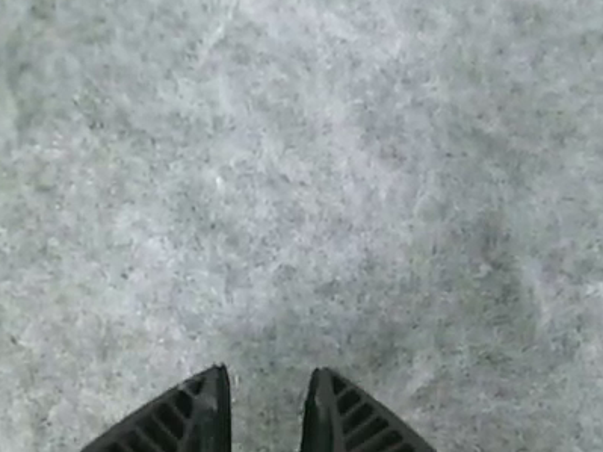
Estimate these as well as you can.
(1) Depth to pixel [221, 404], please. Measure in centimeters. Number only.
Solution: 11.9
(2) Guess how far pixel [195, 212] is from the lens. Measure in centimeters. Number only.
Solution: 15.7
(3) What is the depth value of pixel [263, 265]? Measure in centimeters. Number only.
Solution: 15.8
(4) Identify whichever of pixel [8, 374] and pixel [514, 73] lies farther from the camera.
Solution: pixel [514, 73]
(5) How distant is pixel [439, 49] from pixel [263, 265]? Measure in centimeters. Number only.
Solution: 7.0
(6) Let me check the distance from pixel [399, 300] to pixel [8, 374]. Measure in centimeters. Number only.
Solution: 8.9
